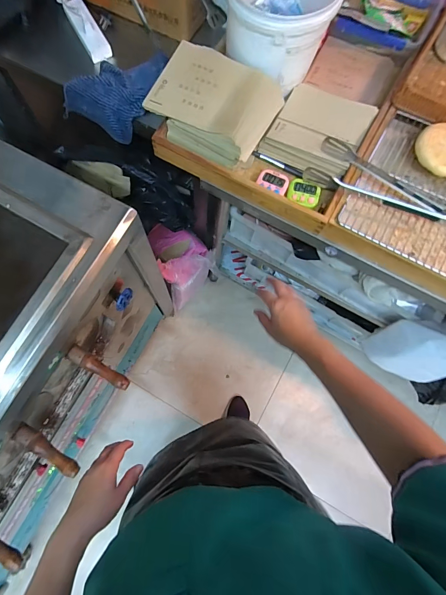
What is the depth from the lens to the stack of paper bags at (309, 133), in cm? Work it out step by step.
Edge pixels: (280, 111), (358, 145)
Physical size across the line of sight ≈ 18.4 cm
Size in pixels = sqrt((358 - 280)^2 + (145 - 111)^2) = 85 px
Focal length ≈ 320 px
Depth = focal length * physical size / size in pixels = 320 * 18.4 / 85 = 69.3 cm
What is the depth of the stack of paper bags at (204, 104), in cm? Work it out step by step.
Edge pixels: (159, 74), (265, 133)
Physical size across the line of sight ≈ 25.4 cm
Size in pixels = sqrt((265 - 159)^2 + (133 - 74)^2) = 121 px
Depth = focal length * physical size / size in pixels = 320 * 25.4 / 121 = 67.2 cm
